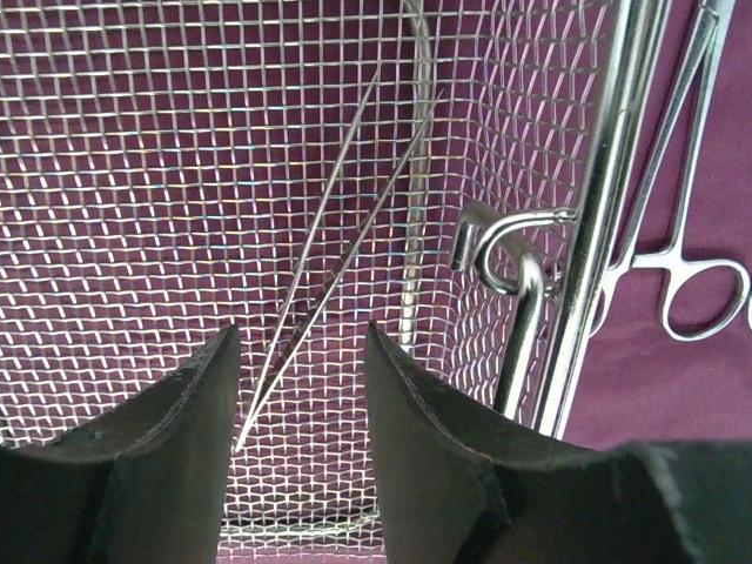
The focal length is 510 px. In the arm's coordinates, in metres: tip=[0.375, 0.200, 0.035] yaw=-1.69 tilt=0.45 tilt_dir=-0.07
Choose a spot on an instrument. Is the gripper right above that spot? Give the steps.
Instrument: pixel (702, 59)
Where the gripper would land: (302, 305)
Gap right in the image: about 0.108 m
Gap up in the image: about 0.076 m
Image right, in the arm's axes = (cos(yaw), sin(yaw)) = (cos(-1.69), sin(-1.69)) = (-0.119, -0.993)
Image up, in the arm's axes = (-sin(yaw), cos(yaw)) = (0.993, -0.119)
Move = gap right * image right + gap up * image up = 0.108 * (-0.119, -0.993) + 0.076 * (0.993, -0.119) = (0.063, -0.116) m
New position = tip + move = (0.375, 0.200) + (0.063, -0.116) = (0.438, 0.084) m
Length of the move = sqrt(0.063^2 + (-0.116)^2) = 0.132 m
Lined up (within 0.02 m)? 0.132 >= 0.02, so no
